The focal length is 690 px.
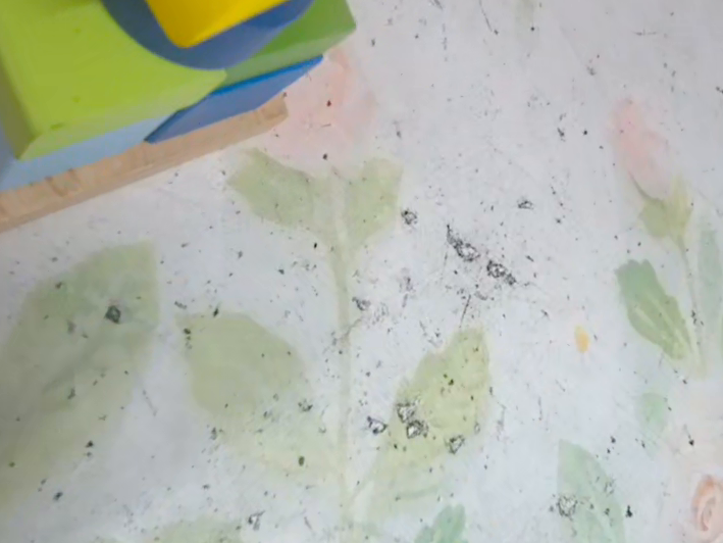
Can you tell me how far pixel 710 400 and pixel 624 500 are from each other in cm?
6.9

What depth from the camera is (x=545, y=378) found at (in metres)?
0.226

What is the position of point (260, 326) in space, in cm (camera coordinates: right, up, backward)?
(-2.4, -1.2, -17.1)

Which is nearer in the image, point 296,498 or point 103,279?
point 103,279

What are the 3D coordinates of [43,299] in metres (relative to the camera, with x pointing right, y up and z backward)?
(-0.064, -0.005, -0.146)

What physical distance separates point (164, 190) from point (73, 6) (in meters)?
0.069

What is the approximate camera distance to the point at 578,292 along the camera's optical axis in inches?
9.46

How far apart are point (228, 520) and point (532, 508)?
0.101 metres

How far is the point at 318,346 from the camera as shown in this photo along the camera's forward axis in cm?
18.0

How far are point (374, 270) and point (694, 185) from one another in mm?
180

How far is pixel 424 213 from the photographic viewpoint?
0.205m

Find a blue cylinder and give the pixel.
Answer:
[132, 21]

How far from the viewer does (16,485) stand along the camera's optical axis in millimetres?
140

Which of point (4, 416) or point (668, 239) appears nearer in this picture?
point (4, 416)

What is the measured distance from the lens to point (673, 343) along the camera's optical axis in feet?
0.887

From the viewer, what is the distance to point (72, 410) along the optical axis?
14.7 cm

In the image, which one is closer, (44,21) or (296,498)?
(44,21)

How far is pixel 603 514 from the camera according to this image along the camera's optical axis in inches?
9.25
